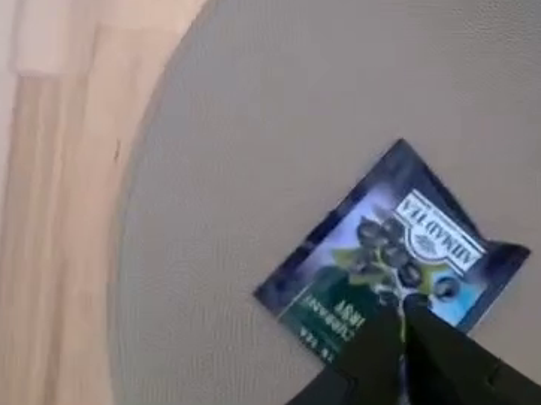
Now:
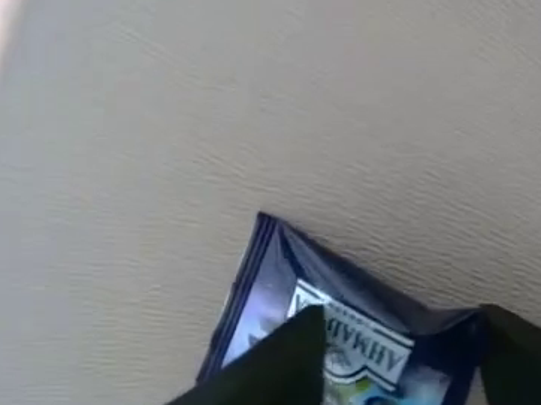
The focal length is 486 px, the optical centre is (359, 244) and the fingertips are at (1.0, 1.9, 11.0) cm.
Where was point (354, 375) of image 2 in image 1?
[437, 261]
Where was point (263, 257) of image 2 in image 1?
[390, 168]
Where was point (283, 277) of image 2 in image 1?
[401, 184]
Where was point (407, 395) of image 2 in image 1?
[467, 281]
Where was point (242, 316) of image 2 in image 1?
[360, 202]
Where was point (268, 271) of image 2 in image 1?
[391, 177]
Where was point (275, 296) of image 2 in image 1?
[391, 196]
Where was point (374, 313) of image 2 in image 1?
[464, 226]
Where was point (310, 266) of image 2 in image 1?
[423, 183]
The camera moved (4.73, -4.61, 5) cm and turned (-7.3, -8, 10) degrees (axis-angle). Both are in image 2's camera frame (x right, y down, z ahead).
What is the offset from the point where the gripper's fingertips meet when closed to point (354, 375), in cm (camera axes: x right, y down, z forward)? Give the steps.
Match in image 1: (437, 261)
Lens distortion: small
Corrected for the turn = (437, 261) rotated by (7.3, 8, -10) degrees = (505, 178)
Parallax in y = 178 - 375 = -197 px
Pixels from centre = 178 - 244 = -66 px
Depth = (focal length * move down - pixels from centre * move ahead) / parallax = (486 * (-4.61) - (-66) * 5) / (-197) = (-2240.46 - (-330)) / (-197) = -1910.46 / (-197) = 9.7 cm
Right of the camera = (x - centre x) * depth / focal length = (354 - 359) * 9.7 / 486 = -0.1 cm
Down from the camera = (y - centre y) * depth / focal length = (375 - 244) * 9.7 / 486 = 2.6 cm
Offset = (right, down, depth) - fingertips = (-0.1, 2.6, 9.7) - (1.0, 1.9, 11.0) = (-1.1, 0.7, -1.3) cm
Is that point where the fingertips would close? yes
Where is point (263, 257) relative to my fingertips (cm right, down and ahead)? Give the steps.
Match in image 1: (390, 168)
Lens distortion: small
Corrected for the turn = (390, 168) rotated by (7.3, 8, -10) degrees = (441, 91)
Parallax in x = 441 - 263 = 178 px
Pixels from centre = 441 - 359 = 82 px
Depth = (focal length * move right - pixels from centre * move ahead) / parallax = (486 * 4.73 - 82 * 5) / 178 = (2298.78 - 410) / 178 = 1888.78 / 178 = 10.6 cm
Right of the camera = (x - centre x) * depth / focal length = (263 - 359) * 10.6 / 486 = -2.1 cm
Down from the camera = (y - centre y) * depth / focal length = (257 - 244) * 10.6 / 486 = 0.3 cm
Offset = (right, down, depth) - fingertips = (-2.1, 0.3, 10.6) - (1.0, 1.9, 11.0) = (-3.1, -1.6, -0.4) cm
Is that point where the fingertips would close? maybe
